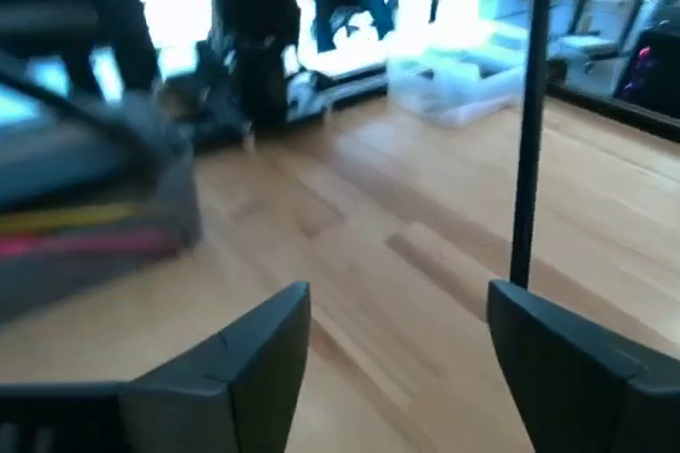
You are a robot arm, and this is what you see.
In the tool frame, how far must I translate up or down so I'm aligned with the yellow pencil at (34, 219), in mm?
down by 57

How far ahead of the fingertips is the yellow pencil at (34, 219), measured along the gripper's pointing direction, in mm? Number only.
220

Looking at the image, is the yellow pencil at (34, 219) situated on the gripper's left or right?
left

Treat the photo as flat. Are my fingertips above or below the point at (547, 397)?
above

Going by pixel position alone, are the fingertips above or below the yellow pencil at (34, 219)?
below

